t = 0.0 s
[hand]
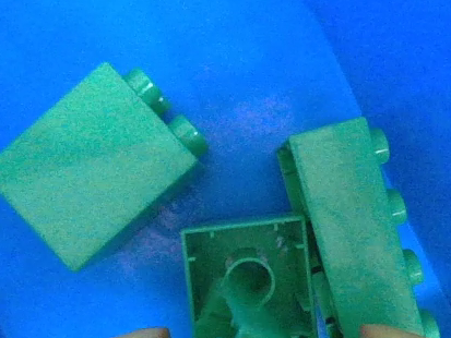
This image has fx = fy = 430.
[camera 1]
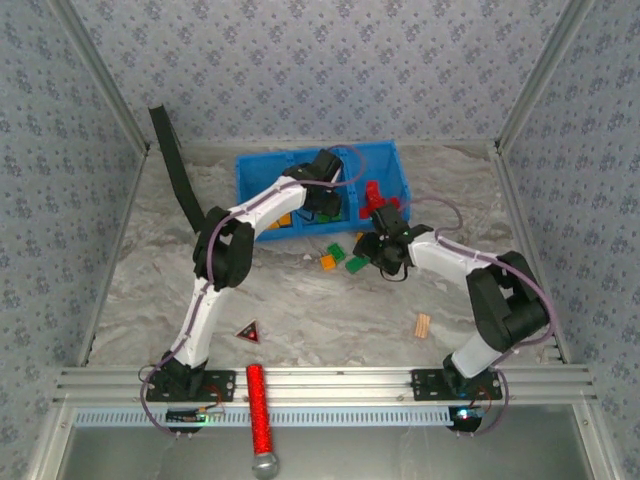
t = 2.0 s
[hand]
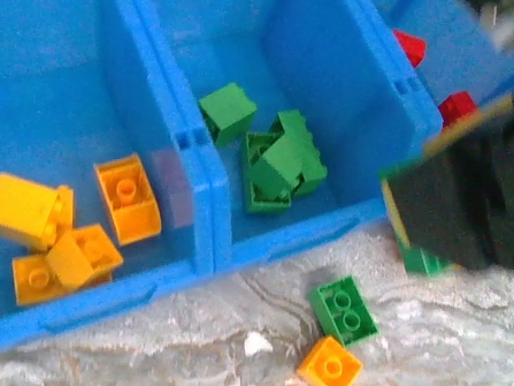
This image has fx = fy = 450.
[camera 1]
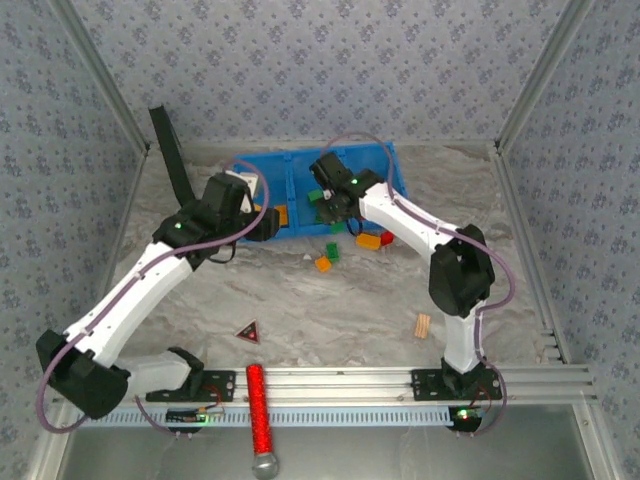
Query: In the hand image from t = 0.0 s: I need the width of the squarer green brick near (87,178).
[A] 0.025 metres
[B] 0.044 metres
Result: B
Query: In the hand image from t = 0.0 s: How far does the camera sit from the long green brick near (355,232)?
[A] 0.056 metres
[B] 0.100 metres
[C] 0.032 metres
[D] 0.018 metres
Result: B
